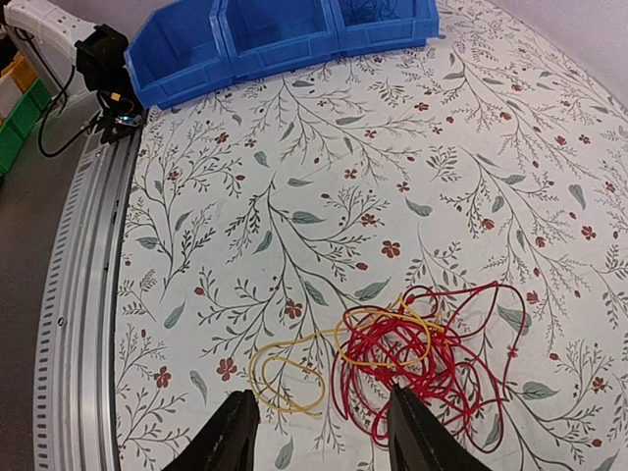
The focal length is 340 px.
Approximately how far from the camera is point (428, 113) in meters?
0.36

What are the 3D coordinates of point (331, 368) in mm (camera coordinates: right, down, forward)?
(12, 101, 236)

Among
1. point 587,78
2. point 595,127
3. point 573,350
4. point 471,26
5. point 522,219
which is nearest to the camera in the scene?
point 573,350

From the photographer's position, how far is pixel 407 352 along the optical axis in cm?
21.3

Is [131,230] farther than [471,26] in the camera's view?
No

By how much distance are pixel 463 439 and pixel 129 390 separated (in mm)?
279

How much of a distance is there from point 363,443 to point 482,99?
0.40 meters

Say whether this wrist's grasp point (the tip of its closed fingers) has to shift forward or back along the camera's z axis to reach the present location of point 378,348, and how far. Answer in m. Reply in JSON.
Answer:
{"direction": "forward", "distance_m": 0.144}

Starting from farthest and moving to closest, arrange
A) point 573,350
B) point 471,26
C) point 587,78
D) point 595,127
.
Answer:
point 471,26 > point 587,78 > point 595,127 > point 573,350

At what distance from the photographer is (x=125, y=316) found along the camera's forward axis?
0.29m

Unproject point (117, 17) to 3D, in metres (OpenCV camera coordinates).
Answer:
(-0.426, -0.465, 0.527)

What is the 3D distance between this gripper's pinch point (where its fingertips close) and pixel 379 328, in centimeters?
15.1

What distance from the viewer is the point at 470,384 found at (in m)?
0.21

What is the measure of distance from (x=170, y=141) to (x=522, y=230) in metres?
0.44

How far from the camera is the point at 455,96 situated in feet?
1.22

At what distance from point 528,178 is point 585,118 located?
6.64 inches

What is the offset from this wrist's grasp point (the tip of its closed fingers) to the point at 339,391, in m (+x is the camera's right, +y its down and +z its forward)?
(0.016, 0.063, 0.133)

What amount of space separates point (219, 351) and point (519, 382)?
0.24m

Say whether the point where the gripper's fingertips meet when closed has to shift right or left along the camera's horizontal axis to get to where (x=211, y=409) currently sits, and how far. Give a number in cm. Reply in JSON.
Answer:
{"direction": "left", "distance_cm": 8.4}

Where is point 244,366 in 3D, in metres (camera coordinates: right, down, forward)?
(-0.056, 0.105, 0.247)

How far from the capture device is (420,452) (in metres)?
0.06

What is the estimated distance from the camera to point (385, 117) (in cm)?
36.8

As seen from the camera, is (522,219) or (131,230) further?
(131,230)

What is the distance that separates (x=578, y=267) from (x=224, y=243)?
332mm

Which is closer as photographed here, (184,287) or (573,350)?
(573,350)

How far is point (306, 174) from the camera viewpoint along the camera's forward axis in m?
0.34

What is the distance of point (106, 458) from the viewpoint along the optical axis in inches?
8.39
